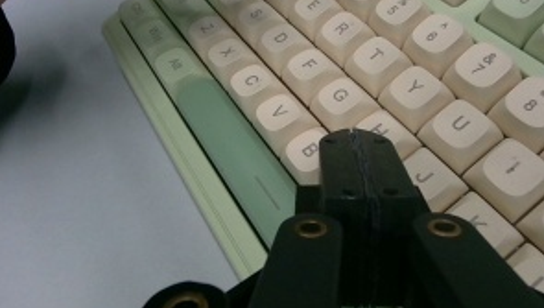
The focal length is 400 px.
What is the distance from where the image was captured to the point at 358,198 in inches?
2.67

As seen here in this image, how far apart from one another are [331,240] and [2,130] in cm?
21.0

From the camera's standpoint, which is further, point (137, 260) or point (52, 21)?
point (52, 21)

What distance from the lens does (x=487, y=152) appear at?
0.10 m

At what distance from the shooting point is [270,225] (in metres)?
0.12

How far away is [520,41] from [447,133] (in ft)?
0.14

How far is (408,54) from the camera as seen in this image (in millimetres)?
131

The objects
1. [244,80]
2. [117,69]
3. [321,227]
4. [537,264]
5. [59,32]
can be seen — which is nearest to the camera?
[321,227]

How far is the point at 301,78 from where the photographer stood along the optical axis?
0.14 m

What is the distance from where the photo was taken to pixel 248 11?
0.533 ft

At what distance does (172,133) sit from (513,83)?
0.376ft

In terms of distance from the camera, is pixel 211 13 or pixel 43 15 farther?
pixel 43 15

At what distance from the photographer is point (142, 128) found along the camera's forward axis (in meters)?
0.19

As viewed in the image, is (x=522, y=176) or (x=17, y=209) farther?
(x=17, y=209)

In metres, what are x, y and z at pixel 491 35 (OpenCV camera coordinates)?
(0.073, -0.039, 0.124)

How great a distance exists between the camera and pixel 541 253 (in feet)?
0.30

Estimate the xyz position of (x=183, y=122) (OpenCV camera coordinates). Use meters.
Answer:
(-0.032, -0.012, 0.151)

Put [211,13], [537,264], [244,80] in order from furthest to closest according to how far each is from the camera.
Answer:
[211,13]
[244,80]
[537,264]

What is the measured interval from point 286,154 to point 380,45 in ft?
0.16

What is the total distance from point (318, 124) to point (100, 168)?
104 mm

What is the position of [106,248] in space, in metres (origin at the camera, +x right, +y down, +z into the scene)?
(-0.062, 0.035, 0.161)

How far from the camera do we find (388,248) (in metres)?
0.07

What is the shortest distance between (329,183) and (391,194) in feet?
0.04
